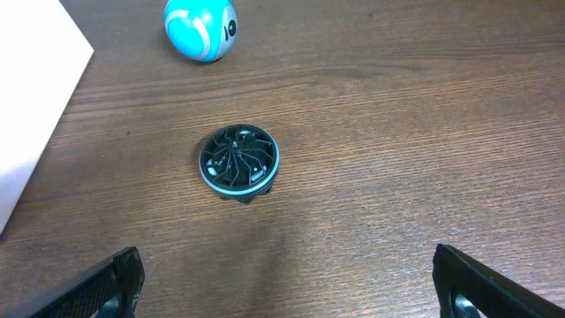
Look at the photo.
Prompt: Up or down: which image direction moves the gripper away from the blue ball @ [200, 20]?
[A] up [B] down
Response: [B] down

Prompt: Is the blue ball @ [200, 20] to the right of the tool center point of the end effector?
[A] Yes [B] No
Response: [B] No

Prompt: In this wrist camera shot, should the black finned disc @ [238, 163] be moved to the right or to the left to line up with the gripper?
[A] left [B] right
Response: [B] right

Prompt: For the blue ball @ [200, 20] to reach the black finned disc @ [238, 163], which vertical direction in the image does it need to move?
[A] down [B] up
Response: [A] down

